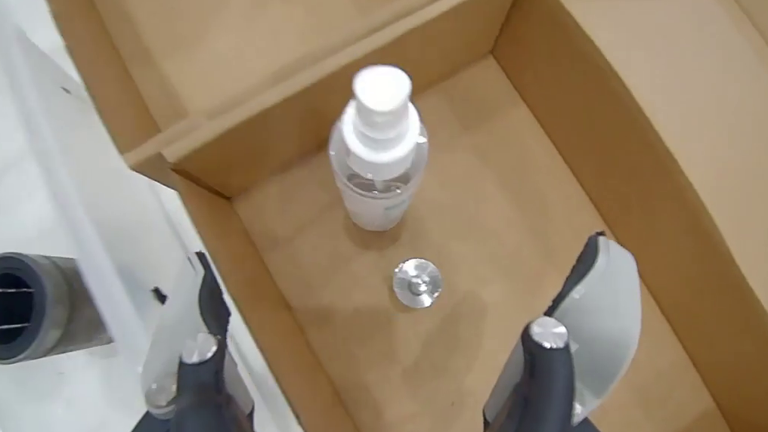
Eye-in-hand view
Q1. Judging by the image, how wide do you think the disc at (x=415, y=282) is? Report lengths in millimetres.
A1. approx. 31 mm

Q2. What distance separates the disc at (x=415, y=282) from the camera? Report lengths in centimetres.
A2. approx. 22.0 cm

